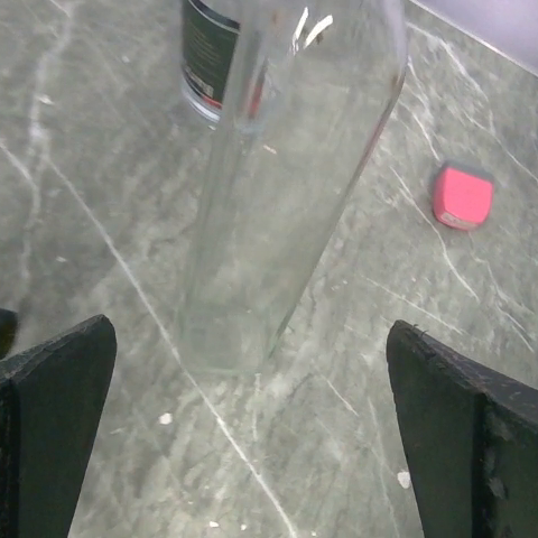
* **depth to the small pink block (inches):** 15.6
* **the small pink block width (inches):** 1.8
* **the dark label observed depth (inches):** 12.2
